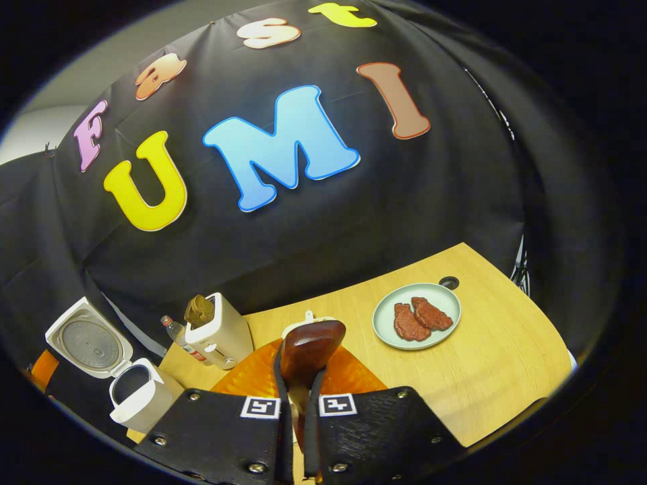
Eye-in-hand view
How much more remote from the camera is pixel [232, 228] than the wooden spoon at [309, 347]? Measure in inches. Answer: 19.7 inches more distance.
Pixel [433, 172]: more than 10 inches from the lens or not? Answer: Yes
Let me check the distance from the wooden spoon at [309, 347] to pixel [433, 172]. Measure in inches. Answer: About 25.3 inches, straight-line.
